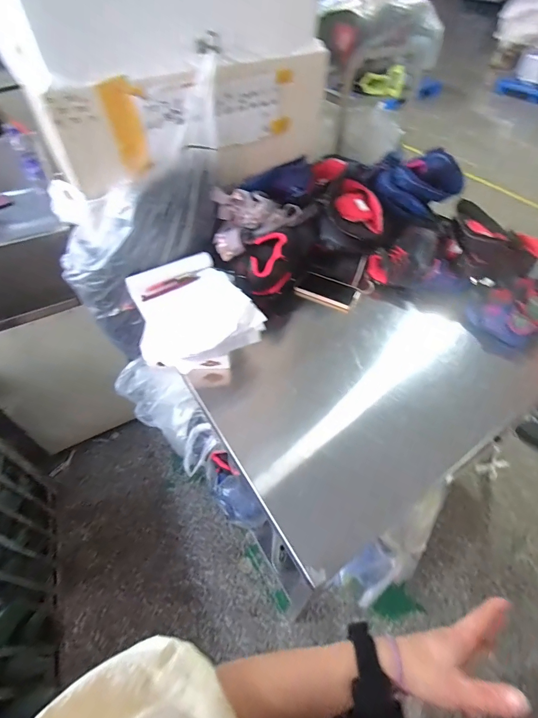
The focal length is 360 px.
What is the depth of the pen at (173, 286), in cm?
82.0
